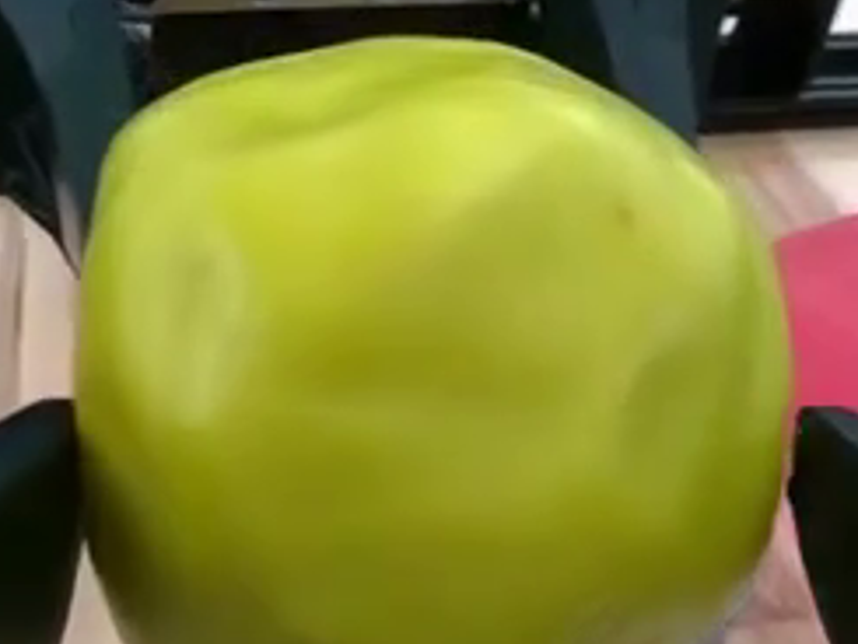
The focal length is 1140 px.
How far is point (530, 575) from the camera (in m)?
0.087
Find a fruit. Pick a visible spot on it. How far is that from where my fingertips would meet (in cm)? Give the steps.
Where the fingertips would meet: at (445, 449), depth ≈ 10.9 cm
Fruit: at (439, 351), depth ≈ 8.7 cm
Forward = object depth − fingertip depth = 8.7 − 10.9 = -2.2 cm
Right of the fingertips ≈ -0.3 cm
Down from the fingertips ≈ -1.1 cm
Distance = √(forward² + right² + down²) = √((-2.2)² + (-0.3)² + (-1.1)²) = 2.5 cm
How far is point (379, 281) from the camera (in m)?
0.087
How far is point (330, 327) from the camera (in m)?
0.087
